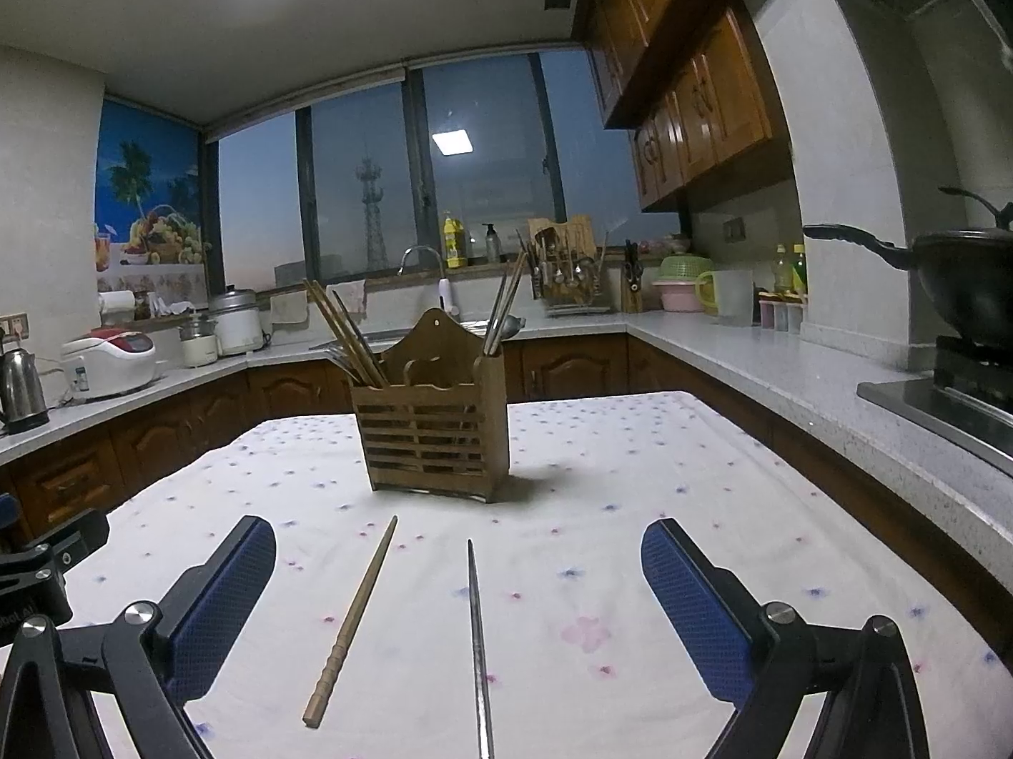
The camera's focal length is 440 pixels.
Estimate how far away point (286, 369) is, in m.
1.588
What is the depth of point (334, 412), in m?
1.591
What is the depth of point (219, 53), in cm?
137.6
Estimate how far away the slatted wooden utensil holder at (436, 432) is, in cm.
46.2
